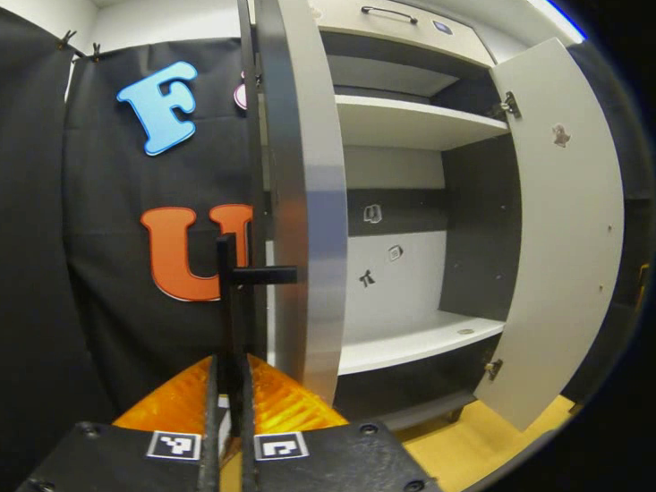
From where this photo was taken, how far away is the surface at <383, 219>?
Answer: about 59.7 centimeters
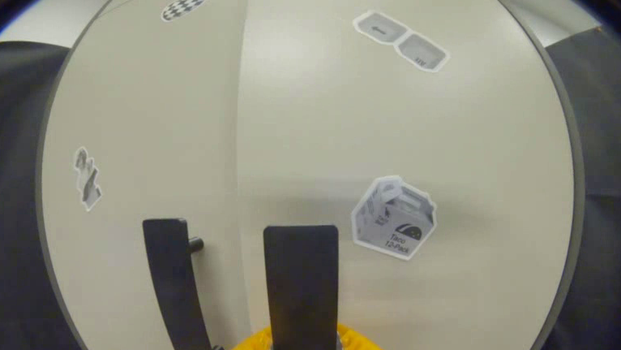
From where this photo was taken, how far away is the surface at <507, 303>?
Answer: about 12.9 centimeters
